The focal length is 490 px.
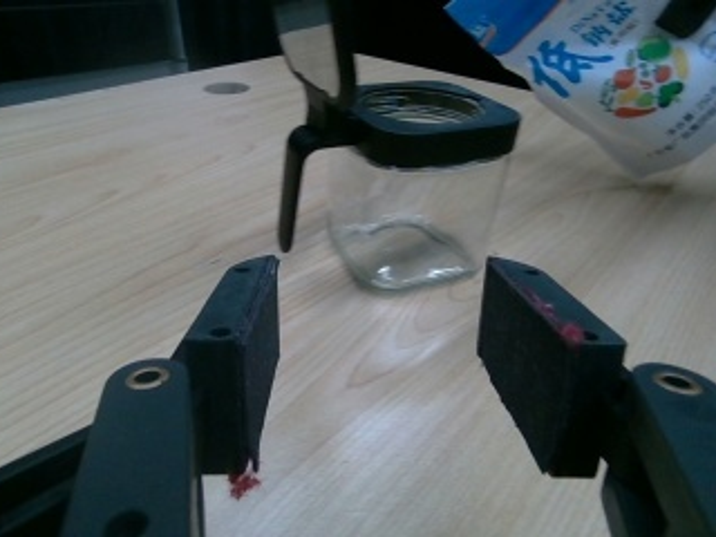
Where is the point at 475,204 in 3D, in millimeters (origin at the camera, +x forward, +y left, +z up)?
(227, -54, 29)

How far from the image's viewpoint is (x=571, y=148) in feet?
1.386

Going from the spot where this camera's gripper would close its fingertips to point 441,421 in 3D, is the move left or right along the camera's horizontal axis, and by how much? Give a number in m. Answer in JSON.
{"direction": "right", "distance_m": 0.027}

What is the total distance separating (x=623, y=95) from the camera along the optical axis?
311mm

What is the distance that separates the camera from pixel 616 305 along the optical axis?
24.3 cm

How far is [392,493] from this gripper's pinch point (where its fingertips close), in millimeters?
77

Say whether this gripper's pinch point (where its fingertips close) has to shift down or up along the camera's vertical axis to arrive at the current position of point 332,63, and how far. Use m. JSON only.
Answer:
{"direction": "up", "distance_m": 0.079}

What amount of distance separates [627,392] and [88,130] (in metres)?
0.442

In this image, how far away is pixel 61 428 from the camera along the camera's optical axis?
0.541 feet

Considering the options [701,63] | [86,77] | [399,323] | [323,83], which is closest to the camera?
[323,83]

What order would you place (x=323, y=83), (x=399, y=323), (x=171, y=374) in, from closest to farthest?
(x=171, y=374), (x=323, y=83), (x=399, y=323)

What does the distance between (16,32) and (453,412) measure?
5.733ft

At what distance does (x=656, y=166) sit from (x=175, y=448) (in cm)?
37.5

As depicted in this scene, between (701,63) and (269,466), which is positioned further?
(701,63)

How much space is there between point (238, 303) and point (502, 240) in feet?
0.759

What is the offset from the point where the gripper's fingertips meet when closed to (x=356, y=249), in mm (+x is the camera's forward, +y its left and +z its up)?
(128, 5, 17)

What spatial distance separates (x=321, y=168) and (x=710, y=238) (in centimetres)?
25.4

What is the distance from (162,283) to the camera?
23.6cm

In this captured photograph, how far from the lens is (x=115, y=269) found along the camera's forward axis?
0.242 metres

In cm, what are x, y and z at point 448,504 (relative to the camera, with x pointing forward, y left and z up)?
(15.4, -2.8, -7.4)

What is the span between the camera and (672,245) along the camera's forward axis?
29.5cm

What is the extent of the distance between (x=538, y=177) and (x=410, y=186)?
7.56 inches

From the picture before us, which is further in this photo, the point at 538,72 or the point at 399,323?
the point at 538,72

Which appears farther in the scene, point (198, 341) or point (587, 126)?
point (587, 126)

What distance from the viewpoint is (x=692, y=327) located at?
0.233m

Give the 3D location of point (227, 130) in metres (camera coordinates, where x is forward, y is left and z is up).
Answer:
(0.415, 0.114, 0.119)

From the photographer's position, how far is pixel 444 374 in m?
0.198
